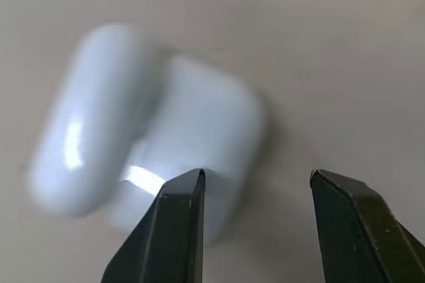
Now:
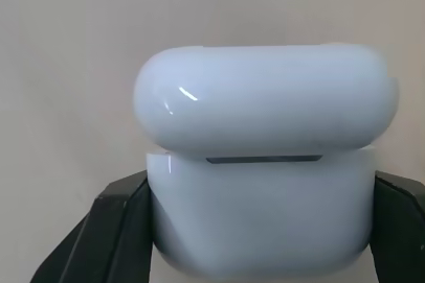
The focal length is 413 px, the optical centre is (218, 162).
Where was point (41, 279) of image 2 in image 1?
on the gripper
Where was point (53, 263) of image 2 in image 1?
on the gripper
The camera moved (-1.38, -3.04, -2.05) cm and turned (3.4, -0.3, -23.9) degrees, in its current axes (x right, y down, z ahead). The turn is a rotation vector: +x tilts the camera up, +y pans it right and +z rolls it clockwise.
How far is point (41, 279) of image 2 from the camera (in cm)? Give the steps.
In image 1: it moves with the camera, so can't triangulate
Depth ≈ 6.4 cm
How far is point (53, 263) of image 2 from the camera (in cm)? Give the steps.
In image 1: it moves with the camera, so can't triangulate
Depth ≈ 6.6 cm
